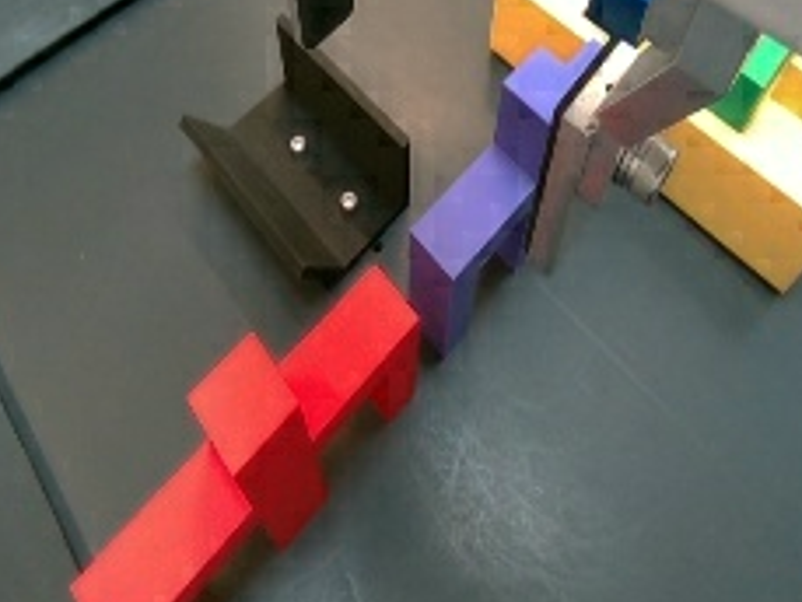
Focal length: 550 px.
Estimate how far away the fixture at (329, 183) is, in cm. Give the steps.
True size ≈ 12.0 cm
Endpoints: (257, 106), (381, 239)
Size in pixels = √((381 − 257)² + (239 − 106)²) = 182 px
Distance from the camera = focal length × true size / size in pixels = 550 × 12.0 / 182 = 36.3 cm
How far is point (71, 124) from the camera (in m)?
0.386
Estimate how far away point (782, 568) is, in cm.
26.6
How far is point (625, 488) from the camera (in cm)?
28.2
